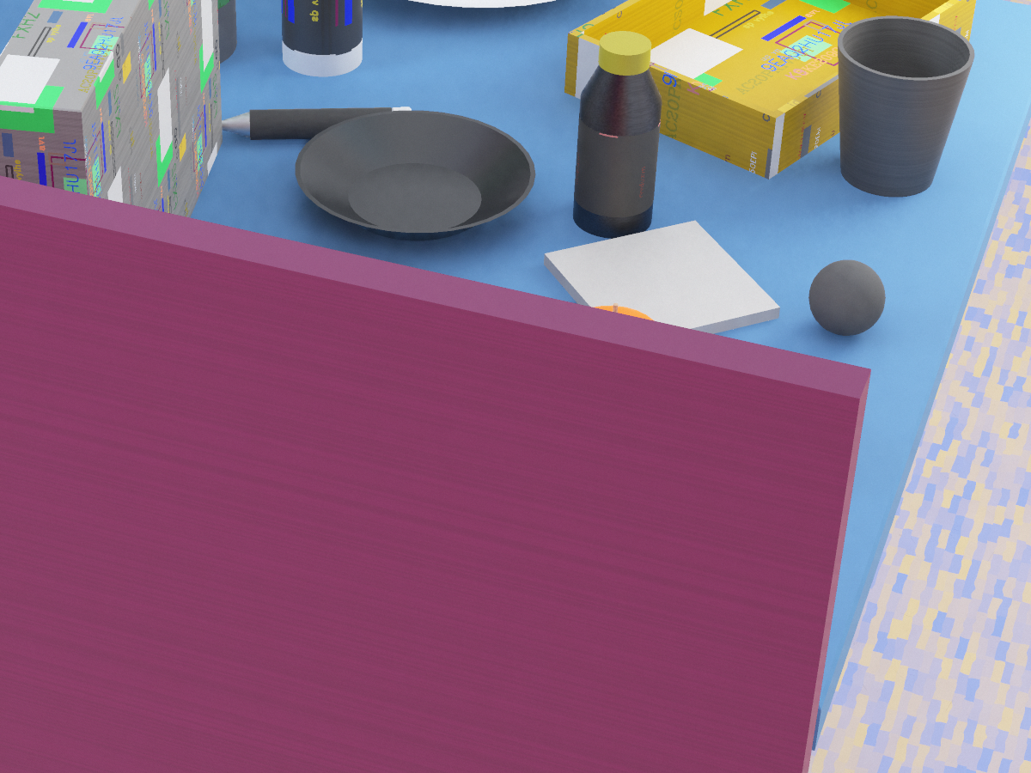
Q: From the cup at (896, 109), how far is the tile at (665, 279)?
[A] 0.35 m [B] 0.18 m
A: [B] 0.18 m
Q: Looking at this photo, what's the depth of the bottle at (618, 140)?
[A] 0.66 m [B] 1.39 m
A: [B] 1.39 m
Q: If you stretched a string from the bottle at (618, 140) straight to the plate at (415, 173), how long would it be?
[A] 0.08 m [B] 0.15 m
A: [B] 0.15 m
